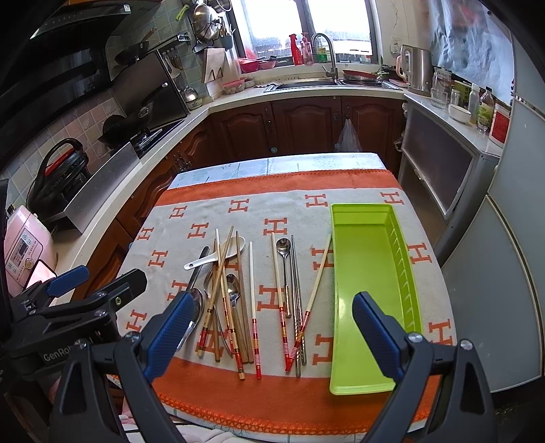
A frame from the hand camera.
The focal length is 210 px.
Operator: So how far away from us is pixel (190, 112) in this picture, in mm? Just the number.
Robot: 984
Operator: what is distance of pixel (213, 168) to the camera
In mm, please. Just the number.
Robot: 636
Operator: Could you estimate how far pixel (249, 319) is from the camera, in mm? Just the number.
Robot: 295
